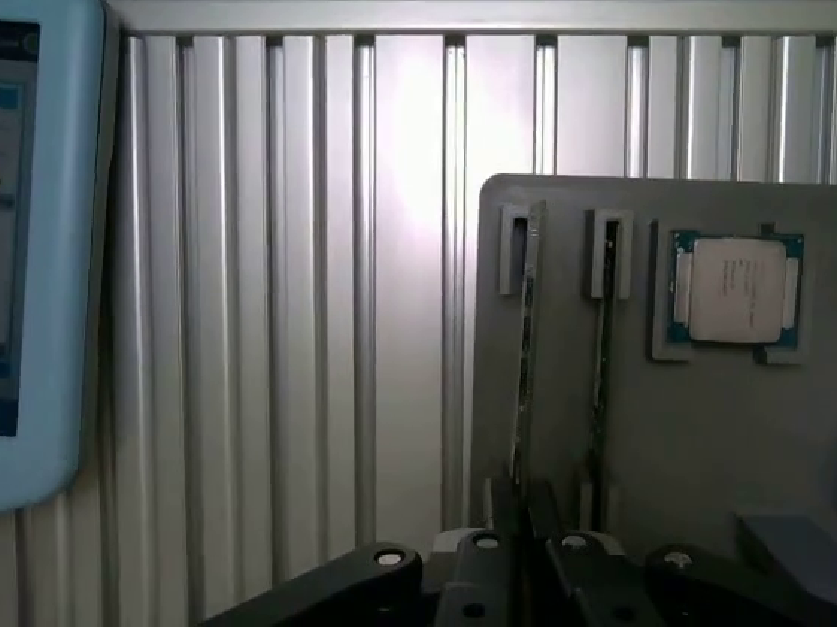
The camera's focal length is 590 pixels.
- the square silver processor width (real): 4.8 cm.
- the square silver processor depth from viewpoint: 23.4 cm.
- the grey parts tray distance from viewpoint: 25.1 cm.
